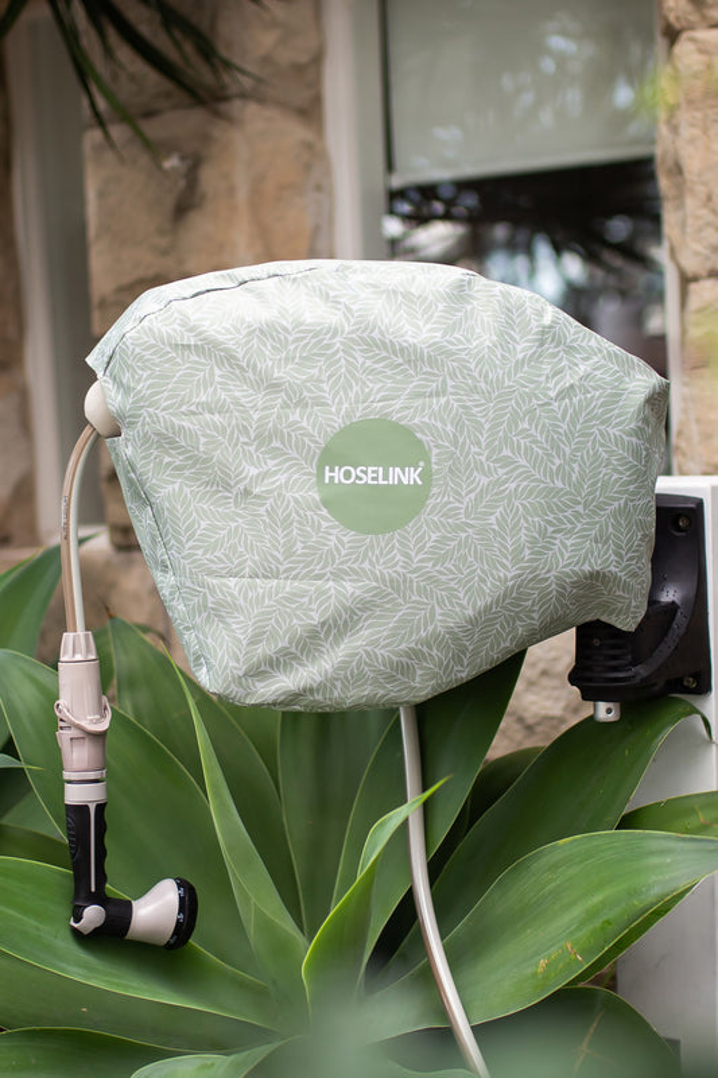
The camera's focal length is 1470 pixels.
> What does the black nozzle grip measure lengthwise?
About 0.13 m.
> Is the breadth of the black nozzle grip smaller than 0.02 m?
No.
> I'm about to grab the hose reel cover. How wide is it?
About 0.50 m.
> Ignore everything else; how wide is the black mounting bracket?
About 0.13 m.
